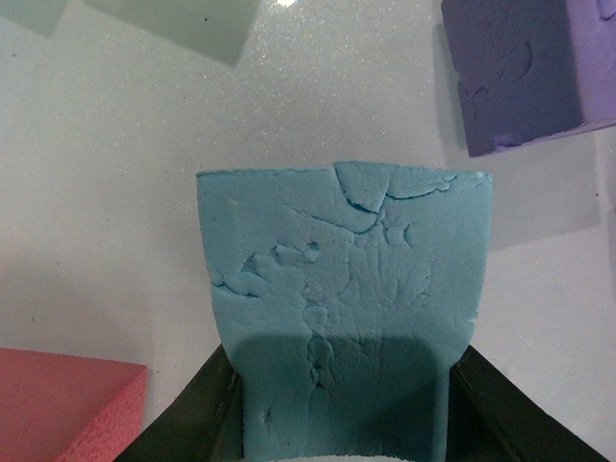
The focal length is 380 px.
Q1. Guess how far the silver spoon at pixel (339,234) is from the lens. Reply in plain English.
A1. I can't answer that: there isn't a silver spoon in the photo.

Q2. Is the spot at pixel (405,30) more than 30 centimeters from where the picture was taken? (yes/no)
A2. No

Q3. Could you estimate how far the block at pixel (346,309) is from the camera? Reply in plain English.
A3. The camera is 7.4 centimeters from the block at pixel (346,309).

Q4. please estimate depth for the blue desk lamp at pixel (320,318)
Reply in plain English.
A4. I can't see the blue desk lamp here.

